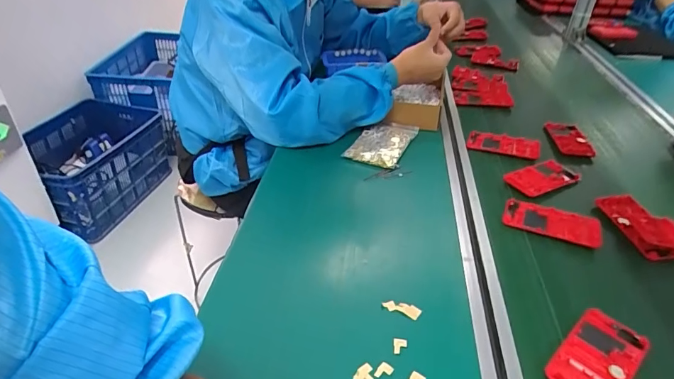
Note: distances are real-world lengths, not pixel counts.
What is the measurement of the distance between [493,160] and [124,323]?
2.195 feet

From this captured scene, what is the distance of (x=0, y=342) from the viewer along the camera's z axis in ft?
0.739

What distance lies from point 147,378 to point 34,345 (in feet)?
0.225

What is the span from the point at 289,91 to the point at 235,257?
642 millimetres

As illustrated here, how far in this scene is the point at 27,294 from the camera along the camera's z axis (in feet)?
0.795

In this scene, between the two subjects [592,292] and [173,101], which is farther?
[173,101]

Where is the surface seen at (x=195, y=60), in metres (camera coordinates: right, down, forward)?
(-0.275, -0.250, 0.823)

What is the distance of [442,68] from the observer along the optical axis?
2.951 ft

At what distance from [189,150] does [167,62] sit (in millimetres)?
1757

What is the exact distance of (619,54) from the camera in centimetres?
142.0

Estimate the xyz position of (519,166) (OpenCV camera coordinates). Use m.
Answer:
(0.311, -0.039, 0.719)

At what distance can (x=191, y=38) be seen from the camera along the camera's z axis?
0.810 meters

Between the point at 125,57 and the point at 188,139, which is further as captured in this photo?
the point at 125,57

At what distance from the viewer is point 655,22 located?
5.565 feet

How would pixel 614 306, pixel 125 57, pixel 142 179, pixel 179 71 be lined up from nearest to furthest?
pixel 614 306 < pixel 179 71 < pixel 142 179 < pixel 125 57

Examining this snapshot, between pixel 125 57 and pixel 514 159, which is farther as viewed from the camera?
pixel 125 57

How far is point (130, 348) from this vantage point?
0.259 meters

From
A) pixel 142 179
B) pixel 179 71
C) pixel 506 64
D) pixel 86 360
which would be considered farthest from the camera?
pixel 142 179

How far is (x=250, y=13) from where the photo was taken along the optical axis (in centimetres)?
71.7

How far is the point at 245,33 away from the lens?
28.08 inches

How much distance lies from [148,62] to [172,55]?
0.147 m

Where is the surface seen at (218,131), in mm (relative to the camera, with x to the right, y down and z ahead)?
(-252, -123, 903)

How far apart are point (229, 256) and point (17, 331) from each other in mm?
1004
